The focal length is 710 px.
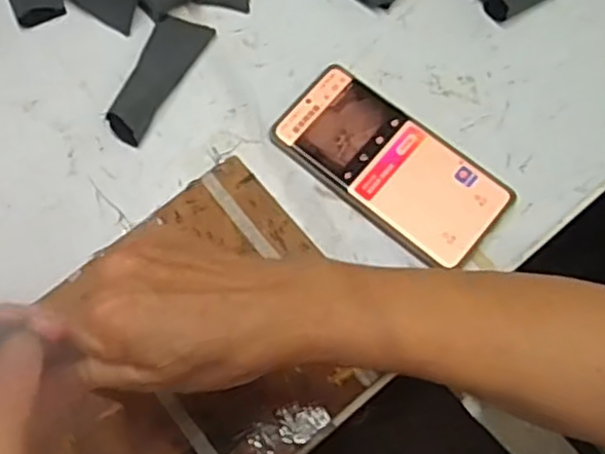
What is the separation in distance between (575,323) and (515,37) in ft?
0.93

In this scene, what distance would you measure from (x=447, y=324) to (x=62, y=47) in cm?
37.4

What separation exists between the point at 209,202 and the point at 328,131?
0.317ft

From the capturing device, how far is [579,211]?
1.607ft

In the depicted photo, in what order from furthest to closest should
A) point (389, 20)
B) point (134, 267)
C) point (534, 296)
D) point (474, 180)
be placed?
point (389, 20), point (474, 180), point (534, 296), point (134, 267)

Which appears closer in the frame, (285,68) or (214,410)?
(214,410)

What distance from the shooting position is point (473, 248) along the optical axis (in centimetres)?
47.0

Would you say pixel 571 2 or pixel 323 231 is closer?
pixel 323 231

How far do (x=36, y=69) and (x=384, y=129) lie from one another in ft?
0.86

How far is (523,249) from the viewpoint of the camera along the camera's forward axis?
0.48m

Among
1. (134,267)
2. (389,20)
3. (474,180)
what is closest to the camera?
(134,267)

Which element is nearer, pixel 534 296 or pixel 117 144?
pixel 534 296

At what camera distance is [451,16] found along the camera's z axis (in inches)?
21.08

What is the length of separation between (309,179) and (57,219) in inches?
6.95

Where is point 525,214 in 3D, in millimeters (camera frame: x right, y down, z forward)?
(151, -9, 489)

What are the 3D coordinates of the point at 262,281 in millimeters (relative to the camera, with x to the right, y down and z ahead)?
(-17, 23, 299)

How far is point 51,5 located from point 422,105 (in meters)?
0.29

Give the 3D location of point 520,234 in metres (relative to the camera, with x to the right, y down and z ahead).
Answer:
(0.146, 0.005, 0.484)

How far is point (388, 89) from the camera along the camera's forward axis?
516 millimetres

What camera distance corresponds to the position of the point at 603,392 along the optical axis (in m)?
0.31

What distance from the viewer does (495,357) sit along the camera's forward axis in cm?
31.1

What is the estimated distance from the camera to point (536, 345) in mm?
314

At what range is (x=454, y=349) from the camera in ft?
1.01
